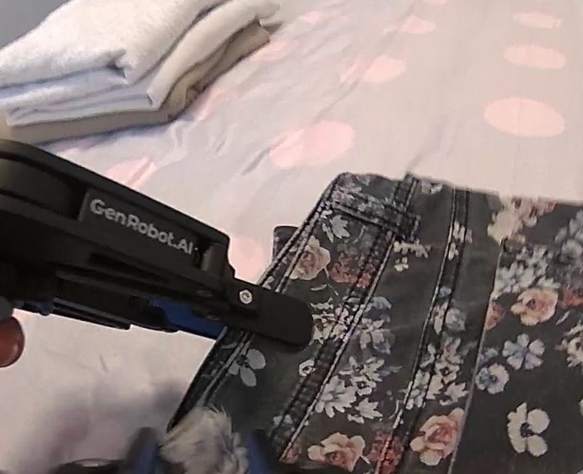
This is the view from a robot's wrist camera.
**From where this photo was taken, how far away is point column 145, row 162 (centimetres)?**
46.1 cm.

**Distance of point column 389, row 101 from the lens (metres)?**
0.446 m.

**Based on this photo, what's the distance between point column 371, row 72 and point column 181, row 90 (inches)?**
7.8 in.

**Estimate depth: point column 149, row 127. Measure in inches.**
20.5 in.

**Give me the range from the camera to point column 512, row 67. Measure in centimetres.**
46.5 cm.

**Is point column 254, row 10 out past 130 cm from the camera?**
No.

